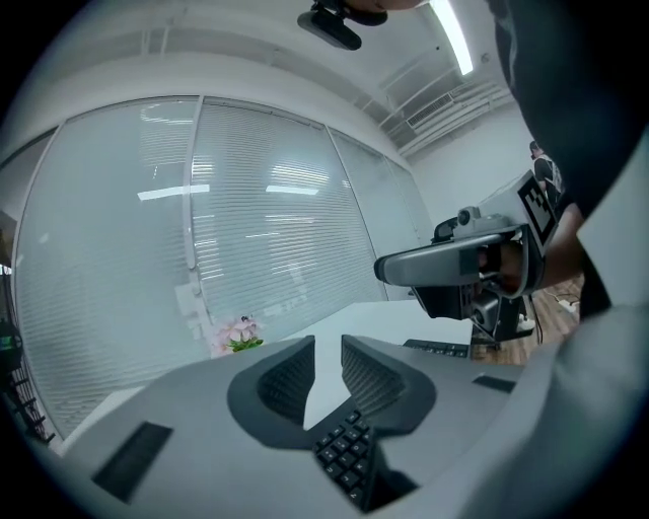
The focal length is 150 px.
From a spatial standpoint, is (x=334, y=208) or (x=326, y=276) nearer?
(x=326, y=276)

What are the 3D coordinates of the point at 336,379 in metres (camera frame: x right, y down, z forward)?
(0.026, 0.269, 0.294)

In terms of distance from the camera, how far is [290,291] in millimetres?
662

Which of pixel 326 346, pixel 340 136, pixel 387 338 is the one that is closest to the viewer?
pixel 387 338

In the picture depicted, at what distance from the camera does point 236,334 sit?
306 millimetres

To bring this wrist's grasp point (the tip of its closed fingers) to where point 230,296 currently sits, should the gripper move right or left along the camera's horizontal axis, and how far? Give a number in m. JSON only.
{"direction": "left", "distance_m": 0.367}

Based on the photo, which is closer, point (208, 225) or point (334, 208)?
point (208, 225)

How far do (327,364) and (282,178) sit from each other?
852 mm

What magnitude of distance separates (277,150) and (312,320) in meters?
0.96

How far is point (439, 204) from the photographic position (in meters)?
2.14

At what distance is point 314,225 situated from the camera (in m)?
0.81

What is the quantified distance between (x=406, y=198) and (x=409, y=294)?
1246 millimetres

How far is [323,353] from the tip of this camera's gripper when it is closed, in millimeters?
378

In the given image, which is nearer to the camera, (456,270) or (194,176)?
(456,270)

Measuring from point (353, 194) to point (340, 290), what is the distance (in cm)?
71.2

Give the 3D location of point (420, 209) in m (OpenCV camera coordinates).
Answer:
(1.429, -0.773, 2.004)

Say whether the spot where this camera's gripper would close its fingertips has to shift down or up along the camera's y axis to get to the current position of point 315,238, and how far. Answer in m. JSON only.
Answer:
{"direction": "up", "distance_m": 0.171}

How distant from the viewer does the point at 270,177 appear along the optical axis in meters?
0.71

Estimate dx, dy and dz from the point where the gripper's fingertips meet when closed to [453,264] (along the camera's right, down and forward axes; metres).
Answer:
(0.082, -0.051, -0.022)

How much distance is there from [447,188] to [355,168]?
79.12 inches

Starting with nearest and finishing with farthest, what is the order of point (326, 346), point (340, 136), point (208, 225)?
point (326, 346) < point (208, 225) < point (340, 136)

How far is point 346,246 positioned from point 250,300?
0.60m

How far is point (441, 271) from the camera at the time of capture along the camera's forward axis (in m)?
0.09

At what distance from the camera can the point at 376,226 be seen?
1.14 m

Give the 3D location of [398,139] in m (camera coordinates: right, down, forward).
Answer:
(1.322, -2.196, 2.167)

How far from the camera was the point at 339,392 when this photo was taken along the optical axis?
0.25 metres

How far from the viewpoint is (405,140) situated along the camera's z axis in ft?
6.88
